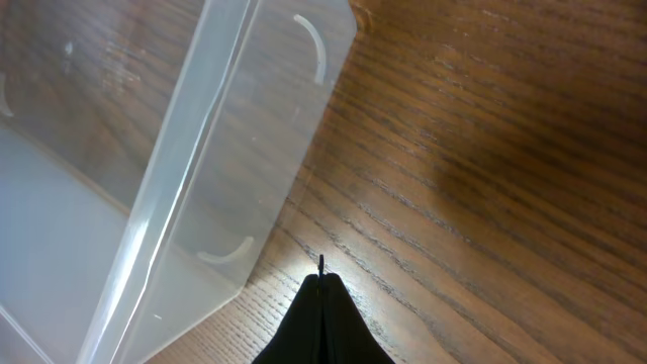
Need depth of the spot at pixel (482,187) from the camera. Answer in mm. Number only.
140
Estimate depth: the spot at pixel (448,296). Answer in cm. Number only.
14.6
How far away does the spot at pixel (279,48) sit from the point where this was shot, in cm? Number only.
14.7
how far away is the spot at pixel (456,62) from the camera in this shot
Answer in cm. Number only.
14.4
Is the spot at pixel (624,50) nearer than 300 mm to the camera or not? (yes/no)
yes
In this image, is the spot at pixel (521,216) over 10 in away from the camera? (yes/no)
no
